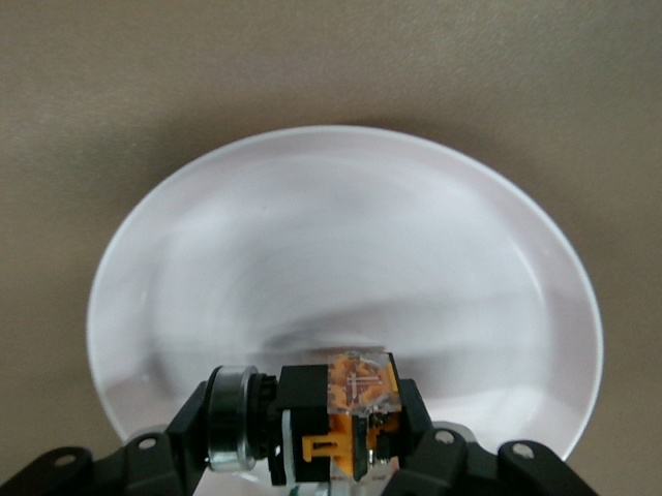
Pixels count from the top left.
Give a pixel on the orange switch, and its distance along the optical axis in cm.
(x=337, y=429), 12 cm
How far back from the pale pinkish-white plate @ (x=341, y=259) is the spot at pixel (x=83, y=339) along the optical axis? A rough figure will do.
3 cm
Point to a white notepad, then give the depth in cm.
I can't find the white notepad in this picture.
